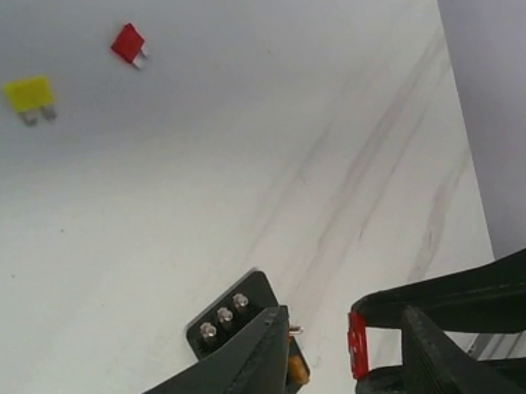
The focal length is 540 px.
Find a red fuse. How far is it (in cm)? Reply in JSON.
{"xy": [128, 46], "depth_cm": 28.3}
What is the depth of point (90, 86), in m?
0.267
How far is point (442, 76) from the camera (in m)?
0.641
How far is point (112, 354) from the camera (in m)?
0.262
